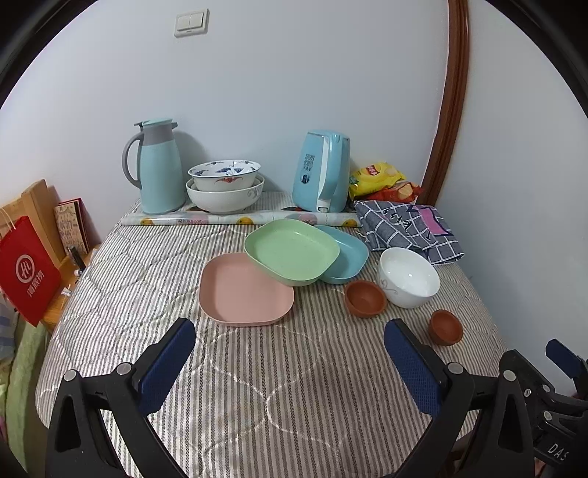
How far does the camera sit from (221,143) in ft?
1.838

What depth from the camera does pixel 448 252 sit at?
467 millimetres

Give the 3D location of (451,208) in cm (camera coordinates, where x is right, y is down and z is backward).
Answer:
(54.9, -16.2, -61.8)

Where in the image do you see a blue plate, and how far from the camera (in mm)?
(347, 257), 446 mm

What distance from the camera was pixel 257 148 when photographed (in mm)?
586

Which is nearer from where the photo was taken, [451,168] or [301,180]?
[301,180]

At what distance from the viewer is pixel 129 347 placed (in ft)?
0.826

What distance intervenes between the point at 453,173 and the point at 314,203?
519 mm

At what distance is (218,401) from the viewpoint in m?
0.225

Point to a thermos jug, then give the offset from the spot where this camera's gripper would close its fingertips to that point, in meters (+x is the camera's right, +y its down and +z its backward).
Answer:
(158,169), offset (-0.317, -0.241, -0.318)

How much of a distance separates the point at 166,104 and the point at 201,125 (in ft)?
0.421

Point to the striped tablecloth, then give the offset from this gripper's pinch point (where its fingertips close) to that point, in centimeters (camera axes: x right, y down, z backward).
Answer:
(257, 385), offset (-4.2, 12.8, -11.7)

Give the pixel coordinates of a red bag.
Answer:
[28, 272]

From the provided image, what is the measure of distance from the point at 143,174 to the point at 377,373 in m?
0.625

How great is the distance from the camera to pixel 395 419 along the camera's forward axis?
215 mm

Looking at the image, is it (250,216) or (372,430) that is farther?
(250,216)

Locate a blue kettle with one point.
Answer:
[321,172]

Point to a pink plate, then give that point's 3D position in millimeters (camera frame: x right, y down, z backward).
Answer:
[246, 291], at (-72, 57, -359)

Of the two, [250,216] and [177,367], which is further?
[250,216]

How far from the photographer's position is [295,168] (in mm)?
638

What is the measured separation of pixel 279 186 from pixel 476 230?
63.4 centimetres

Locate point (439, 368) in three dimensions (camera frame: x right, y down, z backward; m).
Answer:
(0.057, 0.043, -0.065)

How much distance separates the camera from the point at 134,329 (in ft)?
0.909
